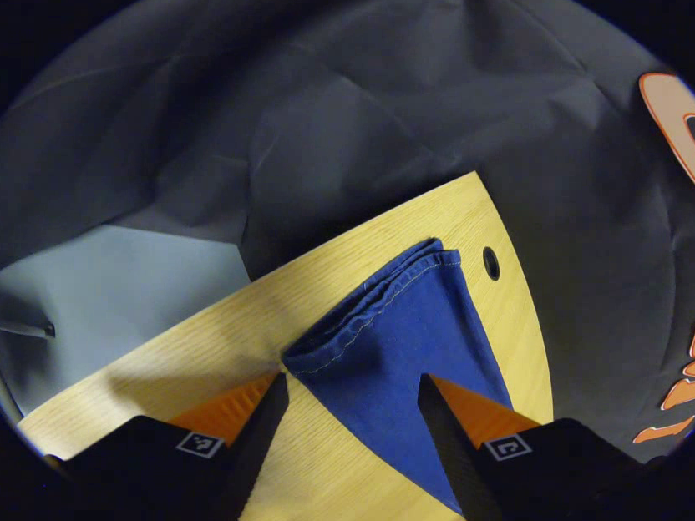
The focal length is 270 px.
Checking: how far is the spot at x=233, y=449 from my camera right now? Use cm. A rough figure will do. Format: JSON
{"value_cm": 6}

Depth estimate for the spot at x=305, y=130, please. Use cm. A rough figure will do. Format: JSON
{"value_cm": 49}

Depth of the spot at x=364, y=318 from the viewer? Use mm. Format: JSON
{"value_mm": 176}

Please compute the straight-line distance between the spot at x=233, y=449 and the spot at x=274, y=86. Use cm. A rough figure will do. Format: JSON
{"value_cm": 56}

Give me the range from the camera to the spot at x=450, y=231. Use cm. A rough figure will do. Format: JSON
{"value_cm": 31}

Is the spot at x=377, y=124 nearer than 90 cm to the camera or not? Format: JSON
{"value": true}

